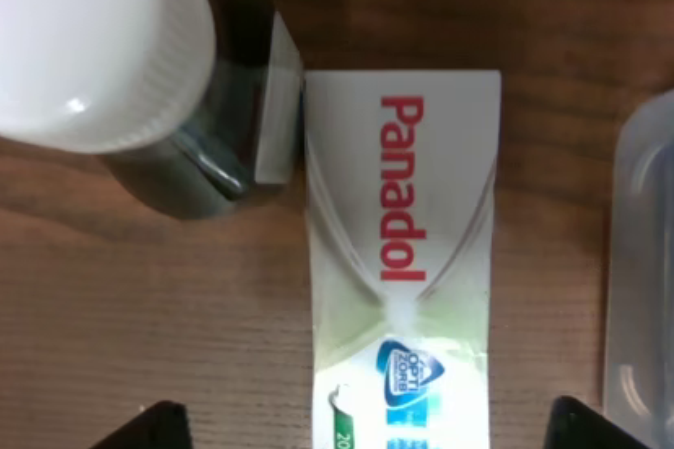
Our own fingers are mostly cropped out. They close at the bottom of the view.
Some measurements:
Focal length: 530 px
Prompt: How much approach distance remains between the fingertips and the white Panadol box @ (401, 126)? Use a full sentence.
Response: The white Panadol box lies ahead of the gripper tips, along the gripper axis, by 6.3 centimetres.

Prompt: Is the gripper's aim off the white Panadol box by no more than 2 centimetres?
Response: No

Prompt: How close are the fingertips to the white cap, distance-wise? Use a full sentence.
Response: Distance from the claw tips to the white cap is estimated at 7.5 centimetres.

